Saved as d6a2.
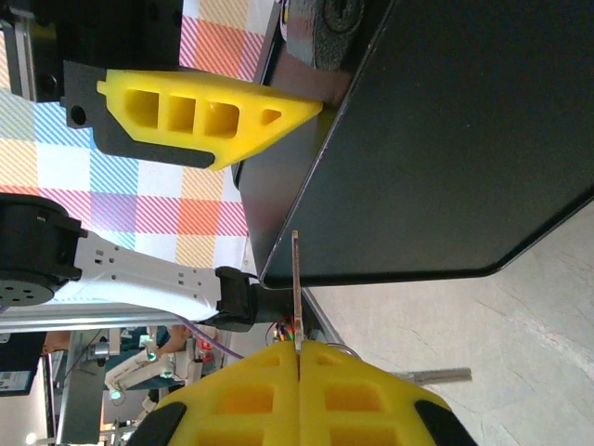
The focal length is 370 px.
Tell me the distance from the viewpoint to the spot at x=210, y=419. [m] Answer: 0.060
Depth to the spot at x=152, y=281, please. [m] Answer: 0.435
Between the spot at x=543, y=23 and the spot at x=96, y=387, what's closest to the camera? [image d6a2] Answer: spot at x=543, y=23
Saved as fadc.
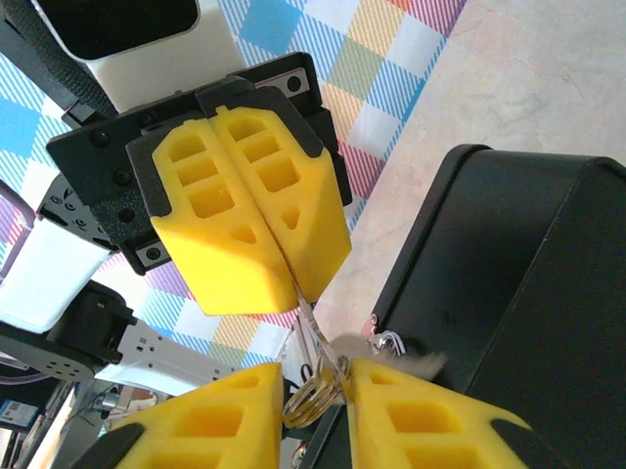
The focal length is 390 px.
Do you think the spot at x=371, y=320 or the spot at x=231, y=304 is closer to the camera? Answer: spot at x=231, y=304
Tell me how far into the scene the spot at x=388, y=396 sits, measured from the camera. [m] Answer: 0.072
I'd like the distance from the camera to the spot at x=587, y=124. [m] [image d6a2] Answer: 0.151
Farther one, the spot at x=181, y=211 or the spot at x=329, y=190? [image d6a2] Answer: spot at x=181, y=211
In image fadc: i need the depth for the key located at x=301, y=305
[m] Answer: 0.088
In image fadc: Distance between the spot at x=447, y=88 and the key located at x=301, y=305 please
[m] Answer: 0.629
